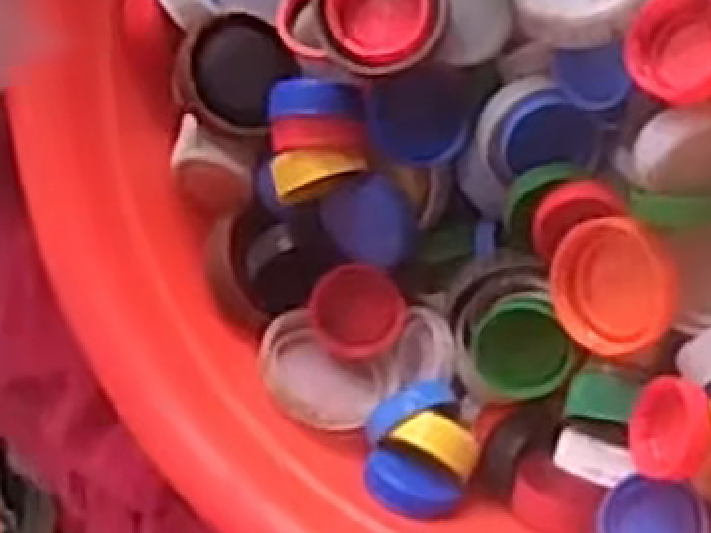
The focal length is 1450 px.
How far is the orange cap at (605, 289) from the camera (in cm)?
41.8
